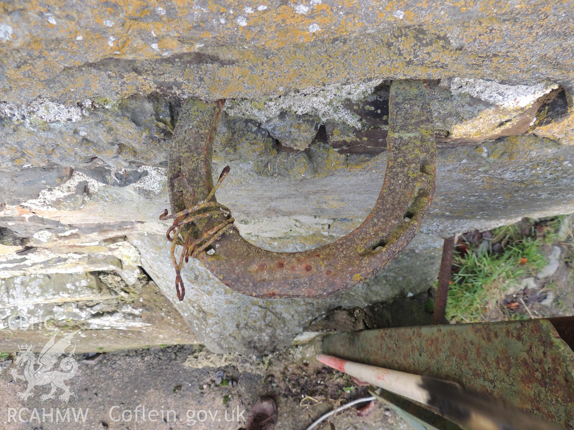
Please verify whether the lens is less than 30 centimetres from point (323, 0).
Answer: Yep.
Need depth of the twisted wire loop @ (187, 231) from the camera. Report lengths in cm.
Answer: I'd estimate 23.6 centimetres.
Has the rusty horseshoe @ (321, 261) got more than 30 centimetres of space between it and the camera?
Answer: Nope.
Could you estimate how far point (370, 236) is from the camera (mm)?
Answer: I'd say 219 millimetres.
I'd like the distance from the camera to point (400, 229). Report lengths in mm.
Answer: Estimated at 222 millimetres.
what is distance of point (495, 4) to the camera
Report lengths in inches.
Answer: I'd estimate 8.2 inches.
